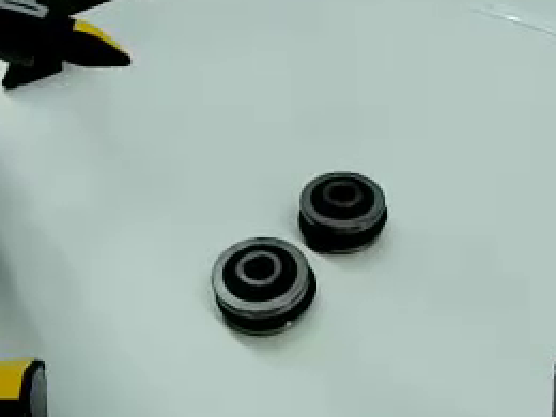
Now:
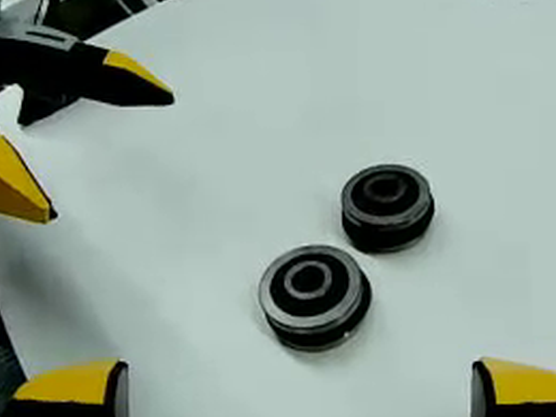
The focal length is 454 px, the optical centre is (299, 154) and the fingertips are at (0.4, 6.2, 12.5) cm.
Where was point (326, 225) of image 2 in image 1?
[283, 221]
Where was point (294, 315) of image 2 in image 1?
[241, 299]
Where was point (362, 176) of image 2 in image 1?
[322, 180]
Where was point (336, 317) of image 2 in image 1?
[281, 306]
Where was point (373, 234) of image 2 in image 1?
[326, 235]
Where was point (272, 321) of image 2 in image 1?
[221, 303]
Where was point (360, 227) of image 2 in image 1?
[314, 227]
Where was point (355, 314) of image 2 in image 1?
[299, 305]
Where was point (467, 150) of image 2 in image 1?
[427, 168]
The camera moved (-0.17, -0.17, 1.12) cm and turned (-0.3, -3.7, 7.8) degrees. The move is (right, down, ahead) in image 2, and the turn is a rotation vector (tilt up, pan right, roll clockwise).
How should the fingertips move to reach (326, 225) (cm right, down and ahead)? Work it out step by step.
Match in image 1: (283, 221)
Lens distortion: small
With the camera's turn undone = (283, 221) rotated by (0.3, 3.7, -7.8) degrees = (321, 218)
Parallax in y = 218 - 225 = -7 px, too small to triangulate
Depth by eye: about 22.0 cm
Right of the camera = (x - centre x) * depth / focal length = (326 - 299) * 22.0 / 454 = 1.3 cm
Down from the camera = (y - centre y) * depth / focal length = (225 - 154) * 22.0 / 454 = 3.4 cm
From the fingertips = (right, down, depth) - fingertips = (1.3, 3.4, 22.0) - (0.4, 6.2, 12.5) = (0.9, -2.8, 9.5) cm
Between the fingers? no
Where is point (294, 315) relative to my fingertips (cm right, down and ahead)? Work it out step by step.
Match in image 1: (241, 299)
Lens distortion: small
With the camera's turn undone = (241, 299) rotated by (0.3, 3.7, -7.8) degrees = (290, 300)
Parallax in y = 300 - 315 = -15 px
Pixels from centre = 300 - 154 = 146 px
Depth = (focal length * move down - pixels from centre * move ahead) / parallax = (454 * (-0.17) - 146 * 1.12) / (-15) = (-77.18 - 163.52) / (-15) = -240.7 / (-15) = 16.0 cm
Right of the camera: about -0.2 cm
Down from the camera: about 6.0 cm
From the fingertips = (right, down, depth) - fingertips = (-0.2, 6.0, 16.0) - (0.4, 6.2, 12.5) = (-0.6, -0.2, 3.5) cm
Between the fingers? no
